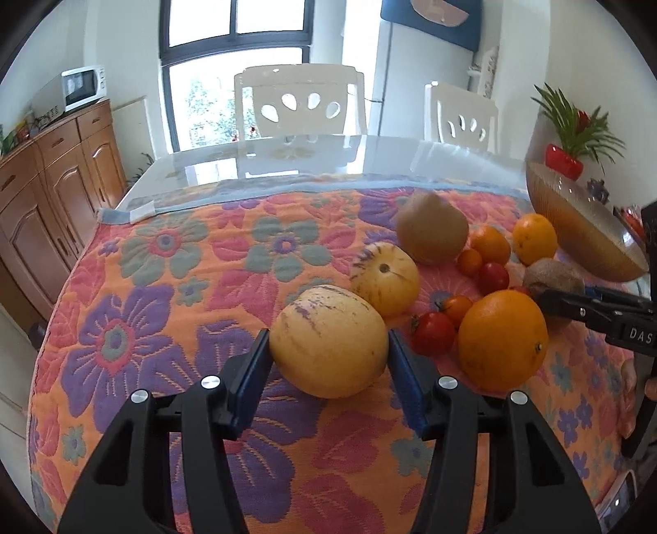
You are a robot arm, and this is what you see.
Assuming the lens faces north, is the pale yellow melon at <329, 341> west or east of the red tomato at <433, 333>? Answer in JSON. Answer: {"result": "west"}
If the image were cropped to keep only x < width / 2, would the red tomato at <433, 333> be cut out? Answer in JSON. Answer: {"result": "yes"}
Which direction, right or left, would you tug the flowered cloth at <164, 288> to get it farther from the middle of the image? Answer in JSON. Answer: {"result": "left"}
